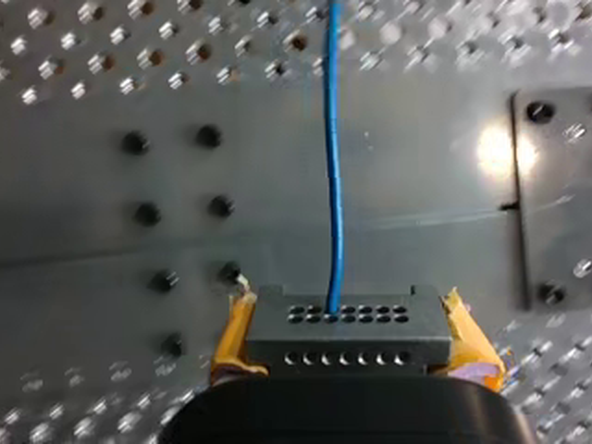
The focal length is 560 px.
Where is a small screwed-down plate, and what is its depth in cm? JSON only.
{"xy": [574, 161], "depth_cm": 23.9}
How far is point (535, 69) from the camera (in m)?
0.236
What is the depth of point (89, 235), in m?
0.239
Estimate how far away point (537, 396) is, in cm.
26.2
